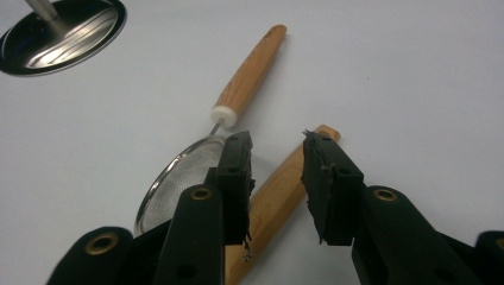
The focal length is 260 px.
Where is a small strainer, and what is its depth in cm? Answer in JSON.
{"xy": [184, 173], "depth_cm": 16.3}
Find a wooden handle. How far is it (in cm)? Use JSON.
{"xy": [238, 92], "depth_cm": 17.5}
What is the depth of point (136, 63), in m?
0.25
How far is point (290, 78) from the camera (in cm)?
21.4
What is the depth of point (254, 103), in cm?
20.4
